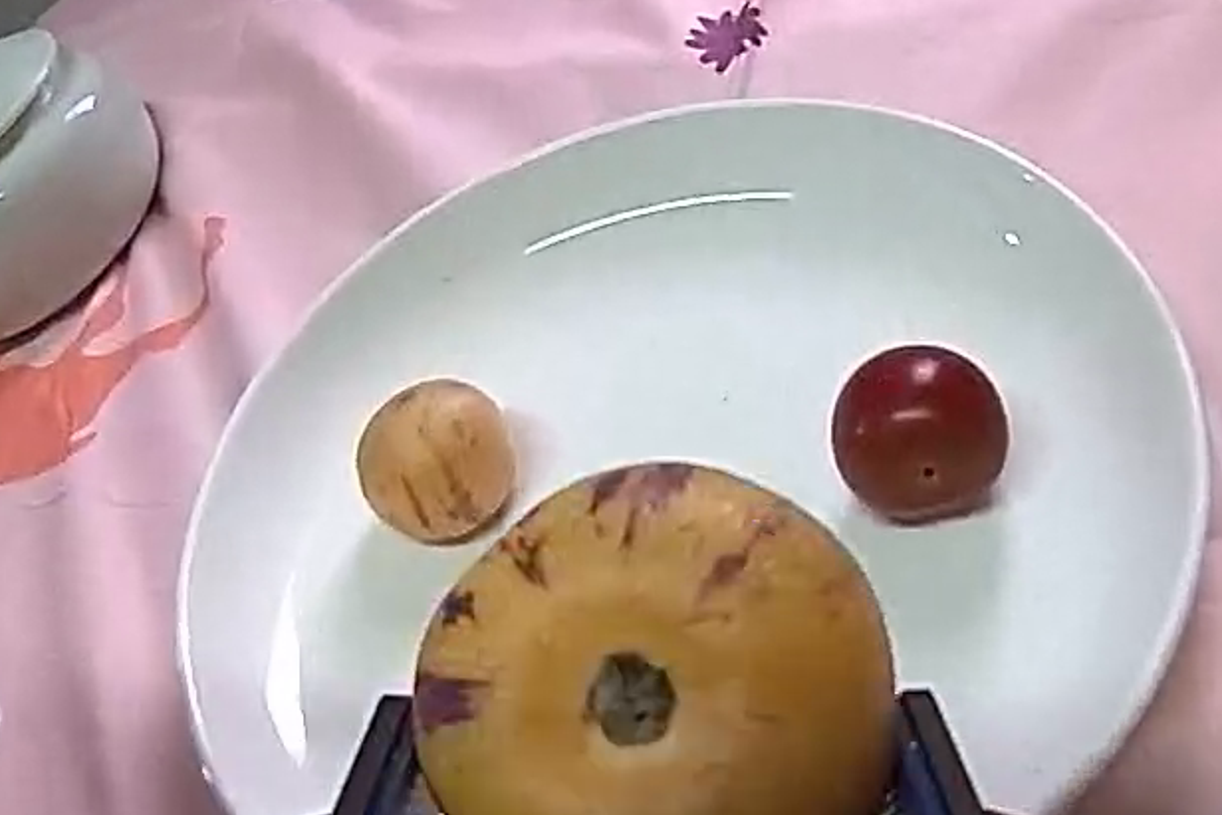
**Question:** Which is horizontally closer to the image's right edge, the red cherry tomato near 917,417 or the pale round fruit near 433,461?
**Answer:** The red cherry tomato

**Question:** Splitting the image down the middle, would the left piece hold more or less of the red cherry tomato near 917,417 than the right piece?
**Answer:** Less

